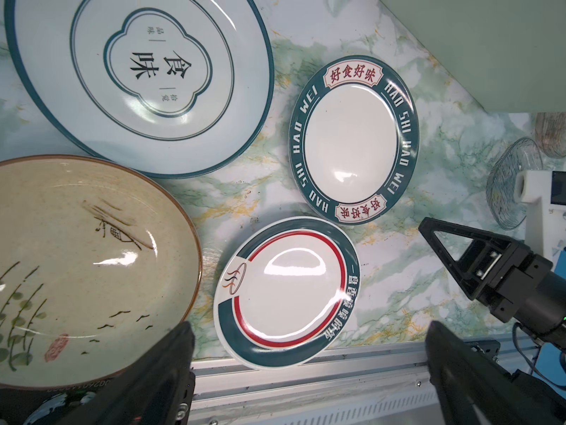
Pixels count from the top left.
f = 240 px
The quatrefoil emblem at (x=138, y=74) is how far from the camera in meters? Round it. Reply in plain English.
0.21 m or so.
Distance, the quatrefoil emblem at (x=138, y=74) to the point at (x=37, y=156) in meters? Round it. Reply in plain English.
It's about 0.09 m.
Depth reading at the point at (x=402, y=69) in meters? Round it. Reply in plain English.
About 0.28 m.
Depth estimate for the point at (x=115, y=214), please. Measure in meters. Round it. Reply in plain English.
The camera is 0.22 m from the point at (x=115, y=214).
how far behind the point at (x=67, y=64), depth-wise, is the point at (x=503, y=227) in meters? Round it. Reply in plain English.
Around 0.22 m deeper.
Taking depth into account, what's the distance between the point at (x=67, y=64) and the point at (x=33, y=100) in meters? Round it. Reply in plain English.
Somewhere around 0.04 m.
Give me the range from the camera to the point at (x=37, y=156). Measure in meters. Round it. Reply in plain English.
It's about 0.18 m away.
